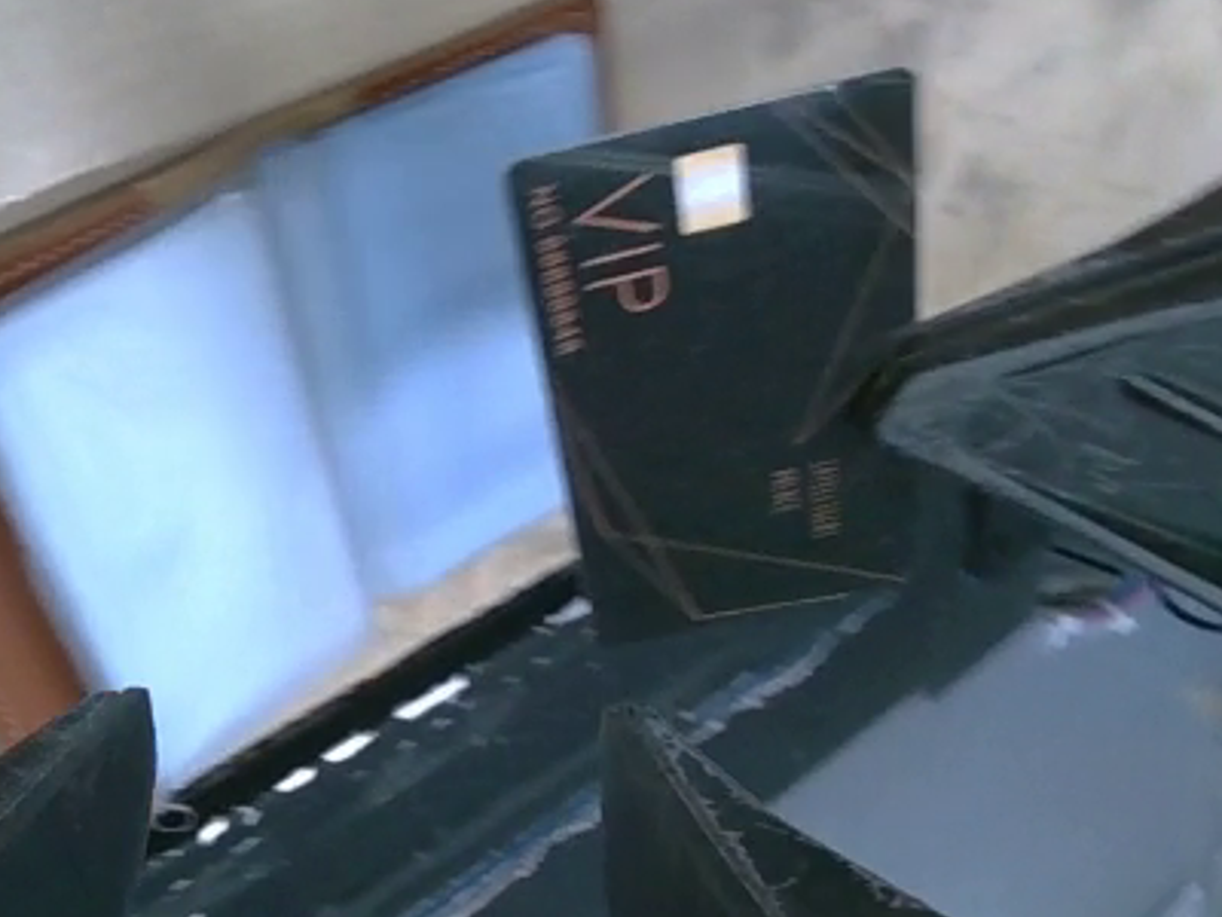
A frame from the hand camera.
[request] How wide does the black credit card at (x=713, y=227) measure? [cm] Roughly is fine.
[reply] 5cm
[request] Find the distance between the black credit card at (x=713, y=227) and the camera. [cm] Roughly is fine.
[reply] 17cm
